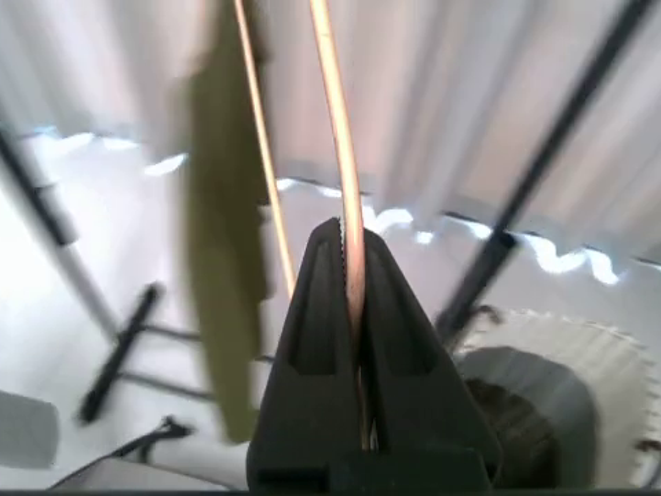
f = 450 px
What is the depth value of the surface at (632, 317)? 143 centimeters
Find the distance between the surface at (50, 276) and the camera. 128 centimeters
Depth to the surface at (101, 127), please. 160 centimeters
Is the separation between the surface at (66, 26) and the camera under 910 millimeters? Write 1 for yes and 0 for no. 0
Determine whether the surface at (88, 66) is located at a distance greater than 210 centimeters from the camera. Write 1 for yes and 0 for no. 0
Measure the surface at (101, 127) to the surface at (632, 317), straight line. 194 centimeters
